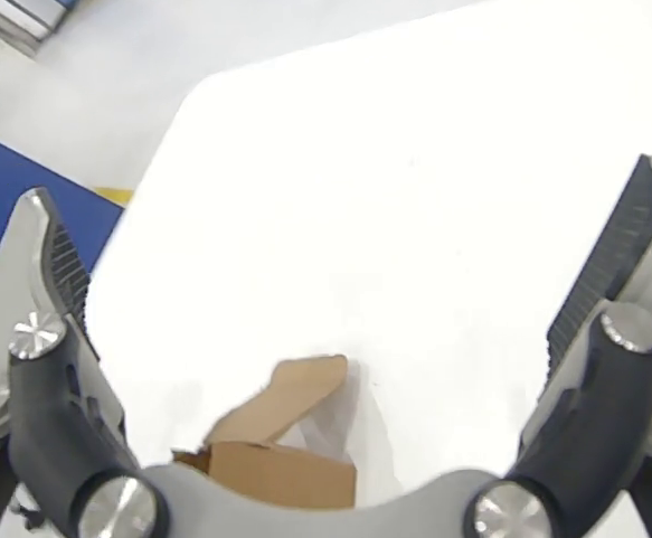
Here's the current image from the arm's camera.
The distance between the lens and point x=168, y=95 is 106 inches.
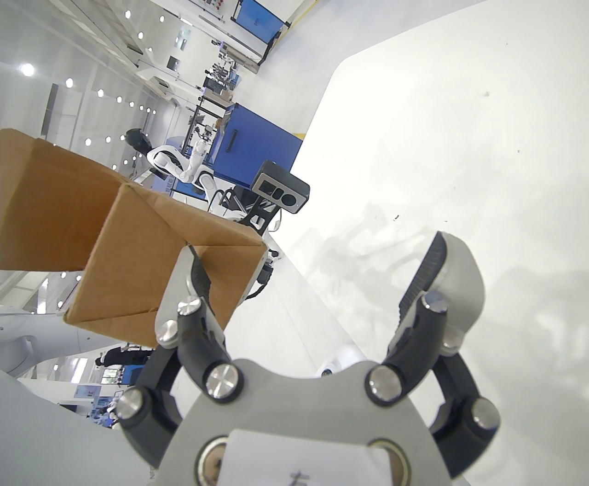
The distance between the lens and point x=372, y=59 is 21 inches.
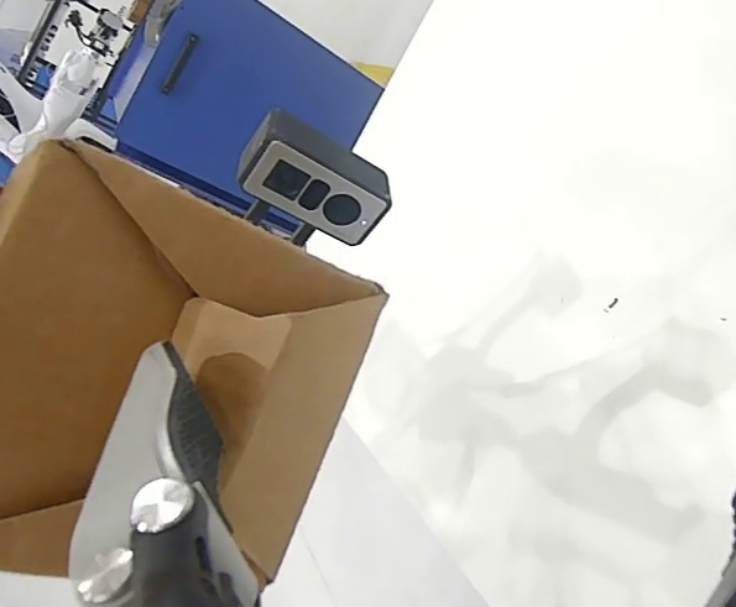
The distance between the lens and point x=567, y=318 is 16 inches.
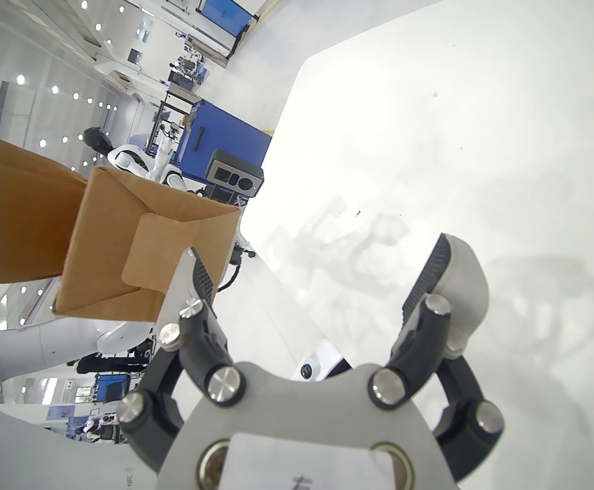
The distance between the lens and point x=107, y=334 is 17 inches.
